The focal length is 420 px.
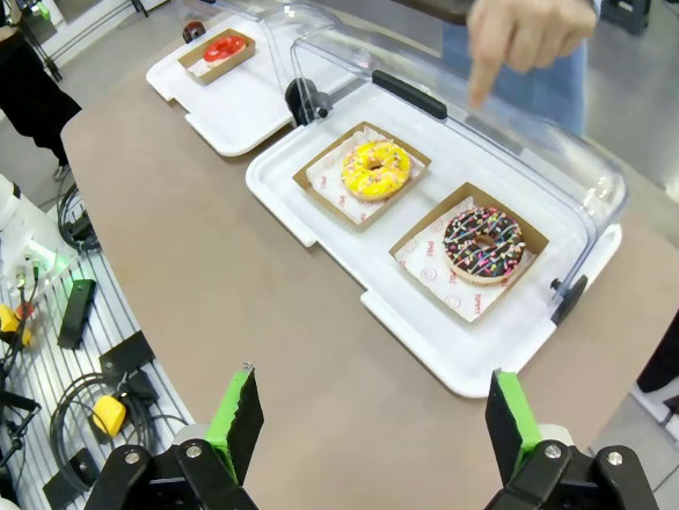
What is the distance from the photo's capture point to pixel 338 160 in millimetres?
587

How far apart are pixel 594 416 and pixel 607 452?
382 mm

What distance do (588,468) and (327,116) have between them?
59.5 cm

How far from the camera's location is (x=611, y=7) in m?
2.08

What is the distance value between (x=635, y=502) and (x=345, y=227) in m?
0.49

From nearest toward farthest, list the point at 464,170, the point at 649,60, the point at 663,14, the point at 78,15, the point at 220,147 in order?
the point at 464,170
the point at 220,147
the point at 649,60
the point at 663,14
the point at 78,15

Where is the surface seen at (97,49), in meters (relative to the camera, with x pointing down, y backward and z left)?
(-1.908, -3.107, 2.250)

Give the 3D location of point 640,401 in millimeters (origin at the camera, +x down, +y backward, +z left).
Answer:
(494, -1096, -1014)

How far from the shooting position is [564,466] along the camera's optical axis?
8.1cm

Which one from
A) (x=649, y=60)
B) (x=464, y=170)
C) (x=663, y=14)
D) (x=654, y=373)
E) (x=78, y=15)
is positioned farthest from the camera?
(x=78, y=15)

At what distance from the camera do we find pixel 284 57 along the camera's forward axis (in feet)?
1.89

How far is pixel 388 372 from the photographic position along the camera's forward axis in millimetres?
443

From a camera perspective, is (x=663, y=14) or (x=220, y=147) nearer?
(x=220, y=147)

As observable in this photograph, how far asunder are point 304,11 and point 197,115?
30.2 cm

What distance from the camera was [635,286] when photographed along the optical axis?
0.43m

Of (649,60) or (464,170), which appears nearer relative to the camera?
(464,170)

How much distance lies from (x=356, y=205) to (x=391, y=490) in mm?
353

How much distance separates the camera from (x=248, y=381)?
0.13 m

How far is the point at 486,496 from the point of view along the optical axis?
1.172 ft

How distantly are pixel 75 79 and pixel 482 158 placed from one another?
3.69 m

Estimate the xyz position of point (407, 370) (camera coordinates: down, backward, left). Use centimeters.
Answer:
(12.5, -44.0, -7.3)

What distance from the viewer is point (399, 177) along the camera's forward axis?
527mm

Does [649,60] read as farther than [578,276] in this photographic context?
Yes
